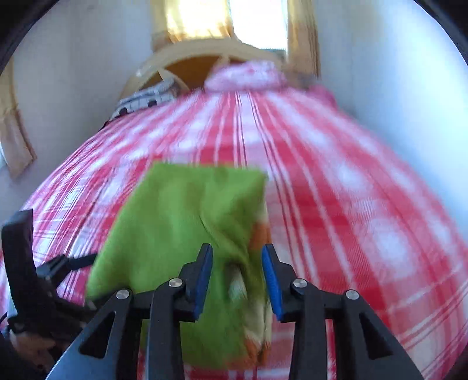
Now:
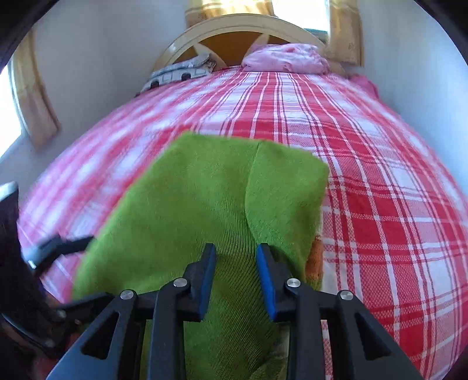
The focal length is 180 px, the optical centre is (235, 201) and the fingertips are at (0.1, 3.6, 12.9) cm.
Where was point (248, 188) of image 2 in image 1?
[214, 207]
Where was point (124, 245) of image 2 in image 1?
[125, 258]
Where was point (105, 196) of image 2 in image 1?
[97, 221]
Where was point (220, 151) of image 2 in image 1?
[191, 177]
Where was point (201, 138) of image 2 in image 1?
[174, 166]
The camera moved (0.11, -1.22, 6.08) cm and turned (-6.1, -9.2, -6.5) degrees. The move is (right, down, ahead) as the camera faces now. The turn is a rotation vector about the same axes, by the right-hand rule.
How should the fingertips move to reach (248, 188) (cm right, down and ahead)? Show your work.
Same point in image 1: (214, 207)
Lens distortion: small
Corrected for the turn = (214, 207) rotated by (6.1, 9.2, 6.5) degrees = (243, 187)
Parallax in x = 243 - 248 = -5 px, too small to triangulate
Depth ≈ 15.4 cm
Right of the camera = (x - centre x) · depth / focal length = (248 - 235) · 15.4 / 180 = 1.1 cm
Down from the camera = (y - centre y) · depth / focal length = (188 - 201) · 15.4 / 180 = -1.1 cm
Offset = (right, down, depth) - fingertips = (1.1, -1.1, 15.4) - (0.1, 3.6, 12.9) = (1.0, -4.7, 2.5) cm
Between the fingers? no
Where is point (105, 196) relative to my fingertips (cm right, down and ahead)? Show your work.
Same point in image 1: (97, 221)
Lens distortion: too large to triangulate
Depth ≈ 24.9 cm
Right of the camera ≈ -22.1 cm
Down from the camera ≈ -0.8 cm
Offset = (right, down, depth) - fingertips = (-22.1, -0.8, 24.9) - (0.1, 3.6, 12.9) = (-22.2, -4.4, 12.0) cm
Between the fingers? no
